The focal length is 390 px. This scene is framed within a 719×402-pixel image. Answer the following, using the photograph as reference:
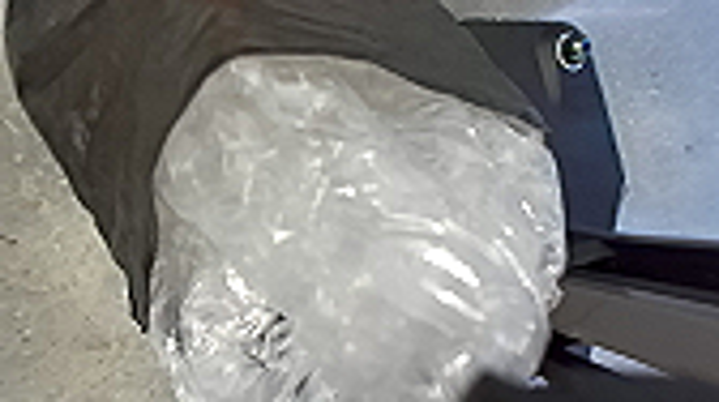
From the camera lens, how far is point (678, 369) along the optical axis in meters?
0.141

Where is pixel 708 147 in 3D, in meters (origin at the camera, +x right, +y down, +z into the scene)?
(1.013, -0.156, 1.125)

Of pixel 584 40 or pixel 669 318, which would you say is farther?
pixel 584 40

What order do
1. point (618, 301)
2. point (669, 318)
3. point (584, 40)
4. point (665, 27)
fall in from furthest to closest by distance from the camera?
point (665, 27) → point (584, 40) → point (618, 301) → point (669, 318)

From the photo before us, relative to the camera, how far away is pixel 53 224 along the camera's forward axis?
0.618 m

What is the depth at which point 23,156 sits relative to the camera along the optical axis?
60.2cm

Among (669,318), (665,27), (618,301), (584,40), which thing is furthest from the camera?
(665,27)

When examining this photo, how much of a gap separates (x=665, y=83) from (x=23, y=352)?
1.556m

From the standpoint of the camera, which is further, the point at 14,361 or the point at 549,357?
the point at 14,361

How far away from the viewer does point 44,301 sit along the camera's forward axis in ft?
2.023

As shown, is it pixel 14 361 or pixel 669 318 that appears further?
pixel 14 361

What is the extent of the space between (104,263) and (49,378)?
0.655 feet

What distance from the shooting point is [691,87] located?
3.617ft

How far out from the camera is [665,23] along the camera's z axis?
1.071 metres

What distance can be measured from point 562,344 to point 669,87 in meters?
1.231

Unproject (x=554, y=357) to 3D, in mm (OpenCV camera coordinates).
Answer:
(89, 72, 178)

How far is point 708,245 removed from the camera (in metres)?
0.184

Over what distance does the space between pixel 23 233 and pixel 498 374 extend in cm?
75.2

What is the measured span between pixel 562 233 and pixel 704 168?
1334 mm

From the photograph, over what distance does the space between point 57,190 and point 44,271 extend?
0.430 feet

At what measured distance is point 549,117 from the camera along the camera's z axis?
539 mm

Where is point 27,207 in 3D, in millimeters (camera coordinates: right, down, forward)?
(-519, 10, 607)

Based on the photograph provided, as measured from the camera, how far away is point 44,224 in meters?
0.615
